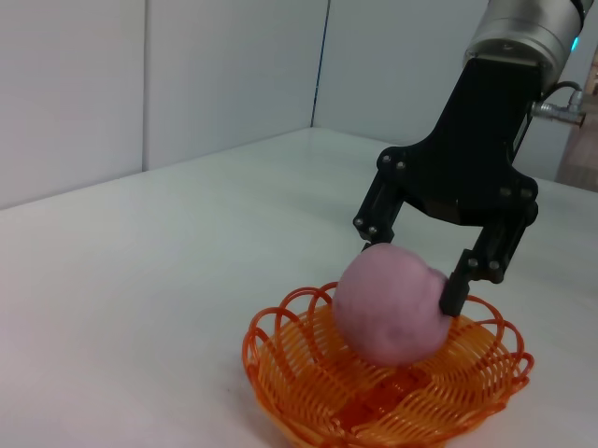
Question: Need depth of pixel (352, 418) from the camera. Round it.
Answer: The camera is 32 cm from pixel (352, 418).

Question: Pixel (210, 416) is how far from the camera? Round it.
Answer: Looks like 33 cm.

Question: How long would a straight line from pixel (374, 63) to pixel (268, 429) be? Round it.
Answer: About 74 cm.

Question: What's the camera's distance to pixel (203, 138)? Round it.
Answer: That's 75 cm.

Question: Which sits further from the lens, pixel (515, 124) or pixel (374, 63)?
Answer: Pixel (374, 63) is further away.

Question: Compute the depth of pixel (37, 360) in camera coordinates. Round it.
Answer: About 36 cm.

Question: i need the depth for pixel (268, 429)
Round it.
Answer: Maybe 33 cm.

